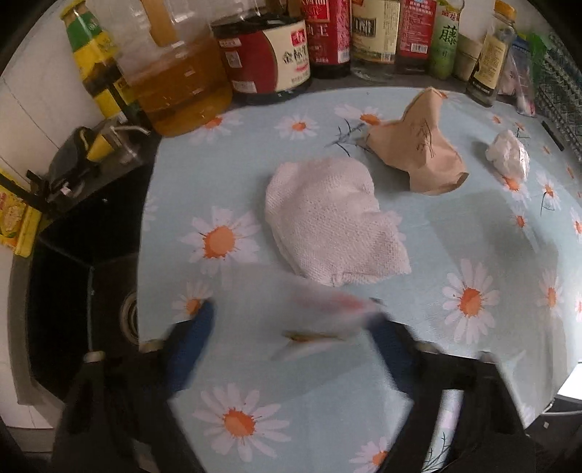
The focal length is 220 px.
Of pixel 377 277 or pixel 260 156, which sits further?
pixel 260 156

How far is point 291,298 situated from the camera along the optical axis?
14.1 cm

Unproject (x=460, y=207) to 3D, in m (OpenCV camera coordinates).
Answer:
(0.142, -0.030, 0.149)

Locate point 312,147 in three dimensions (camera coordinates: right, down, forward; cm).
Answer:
(1.8, -8.5, 18.8)

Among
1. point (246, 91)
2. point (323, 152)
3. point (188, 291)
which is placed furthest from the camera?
point (246, 91)

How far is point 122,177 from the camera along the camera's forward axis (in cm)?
22.3

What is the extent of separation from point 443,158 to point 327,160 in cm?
7.9

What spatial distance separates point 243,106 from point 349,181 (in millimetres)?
189

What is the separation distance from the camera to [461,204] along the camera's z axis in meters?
0.150

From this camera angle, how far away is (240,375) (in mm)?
126

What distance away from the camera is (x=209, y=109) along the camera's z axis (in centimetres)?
21.8

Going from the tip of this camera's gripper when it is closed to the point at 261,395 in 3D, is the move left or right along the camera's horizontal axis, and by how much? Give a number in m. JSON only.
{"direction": "left", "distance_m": 0.019}

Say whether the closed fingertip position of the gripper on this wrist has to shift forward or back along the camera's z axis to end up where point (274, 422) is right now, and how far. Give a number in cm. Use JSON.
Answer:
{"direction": "back", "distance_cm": 1.9}

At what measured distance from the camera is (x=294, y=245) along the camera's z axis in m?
0.124

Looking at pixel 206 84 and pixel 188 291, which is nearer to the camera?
pixel 188 291

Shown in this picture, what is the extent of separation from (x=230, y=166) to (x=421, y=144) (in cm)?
15.8

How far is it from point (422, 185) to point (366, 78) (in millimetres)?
202

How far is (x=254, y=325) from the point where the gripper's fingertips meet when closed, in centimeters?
3.2

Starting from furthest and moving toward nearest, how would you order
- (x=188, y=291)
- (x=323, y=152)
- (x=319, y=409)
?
(x=323, y=152)
(x=188, y=291)
(x=319, y=409)

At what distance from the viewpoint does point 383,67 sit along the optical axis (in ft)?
0.664

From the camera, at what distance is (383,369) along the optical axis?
117 millimetres

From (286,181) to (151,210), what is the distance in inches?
5.46

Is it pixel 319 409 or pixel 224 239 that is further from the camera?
pixel 224 239

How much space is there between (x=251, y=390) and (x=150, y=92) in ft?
0.956

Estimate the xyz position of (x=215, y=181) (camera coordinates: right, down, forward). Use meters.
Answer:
(-0.068, -0.055, 0.187)

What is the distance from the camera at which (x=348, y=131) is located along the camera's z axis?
192 mm

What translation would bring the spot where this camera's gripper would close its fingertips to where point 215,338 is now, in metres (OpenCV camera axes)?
(-0.052, 0.030, 0.007)
